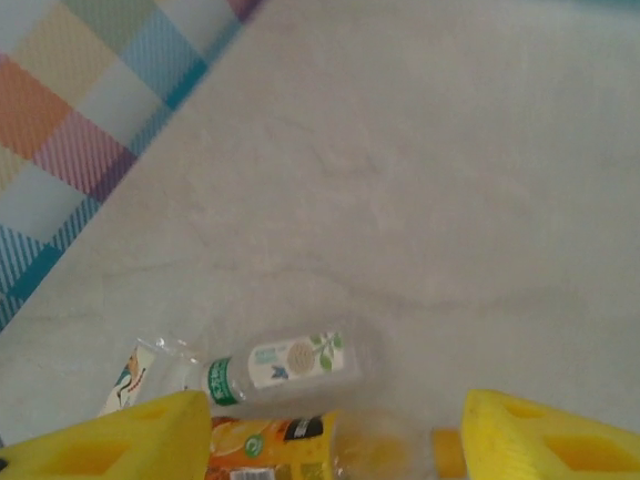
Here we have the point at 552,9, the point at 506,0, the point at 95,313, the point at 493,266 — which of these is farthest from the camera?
the point at 95,313

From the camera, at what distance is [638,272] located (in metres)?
0.305

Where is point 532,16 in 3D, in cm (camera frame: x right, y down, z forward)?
(21.4, -22.5, 43.4)

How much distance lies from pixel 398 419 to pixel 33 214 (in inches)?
21.30

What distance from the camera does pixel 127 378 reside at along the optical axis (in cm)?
37.1

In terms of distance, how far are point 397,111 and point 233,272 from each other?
237 mm

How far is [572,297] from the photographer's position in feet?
1.034

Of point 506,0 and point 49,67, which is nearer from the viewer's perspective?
point 506,0

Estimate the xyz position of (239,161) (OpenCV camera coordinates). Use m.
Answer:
(-0.095, -0.092, 0.514)

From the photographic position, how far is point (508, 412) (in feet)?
0.249

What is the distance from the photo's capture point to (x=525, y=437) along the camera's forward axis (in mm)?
67

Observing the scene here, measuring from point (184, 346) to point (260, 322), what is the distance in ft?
0.282

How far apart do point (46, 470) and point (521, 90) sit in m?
0.446

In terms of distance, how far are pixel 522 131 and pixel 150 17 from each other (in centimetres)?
49.5

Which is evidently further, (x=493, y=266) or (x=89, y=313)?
(x=89, y=313)

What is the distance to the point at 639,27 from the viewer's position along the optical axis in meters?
0.383

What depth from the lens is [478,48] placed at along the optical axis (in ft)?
1.456

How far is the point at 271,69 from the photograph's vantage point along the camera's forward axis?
0.559 m

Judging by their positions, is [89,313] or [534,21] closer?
[534,21]

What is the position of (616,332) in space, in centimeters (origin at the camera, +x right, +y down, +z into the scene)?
(20.6, 6.4, 29.5)

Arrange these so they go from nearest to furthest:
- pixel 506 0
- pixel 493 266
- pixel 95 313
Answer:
pixel 493 266 < pixel 506 0 < pixel 95 313

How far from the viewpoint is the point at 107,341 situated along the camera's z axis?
0.479 metres

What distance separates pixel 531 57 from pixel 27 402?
64.8cm
